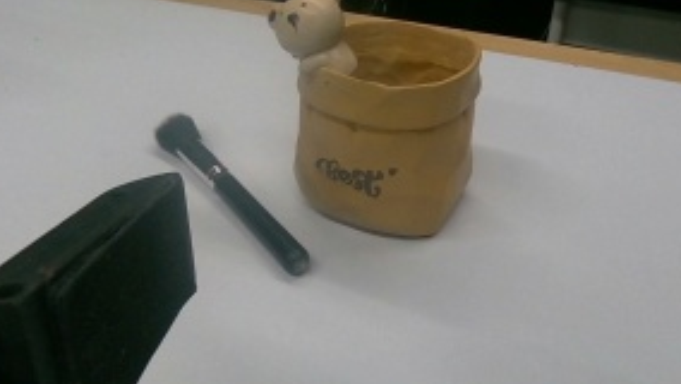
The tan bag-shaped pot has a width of 73 millimetres.
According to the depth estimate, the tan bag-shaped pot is 200 millimetres from the camera.
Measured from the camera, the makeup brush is 289 millimetres away.
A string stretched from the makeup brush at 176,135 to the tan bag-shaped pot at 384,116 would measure 148 millimetres.
